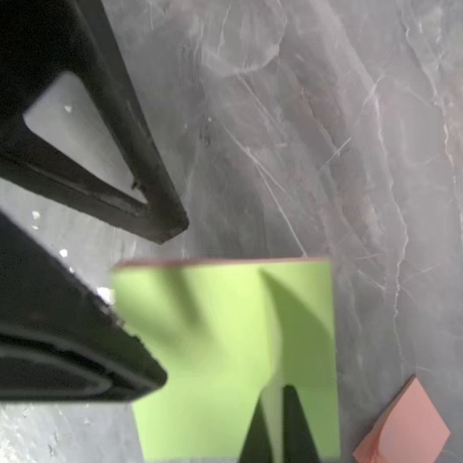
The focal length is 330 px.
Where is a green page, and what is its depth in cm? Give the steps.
Location: (236, 325)
Opposite edges: (223, 263), (229, 457)
Apparent span = sqrt((229 - 223)^2 + (457 - 263)^2) = 194 px
Actual span ≈ 6.2 cm
Depth = focal length * actual span / apparent span = 330 * 6.2 / 194 = 10.5 cm
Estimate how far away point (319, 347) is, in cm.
10.4
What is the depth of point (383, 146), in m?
0.31
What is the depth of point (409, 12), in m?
0.37
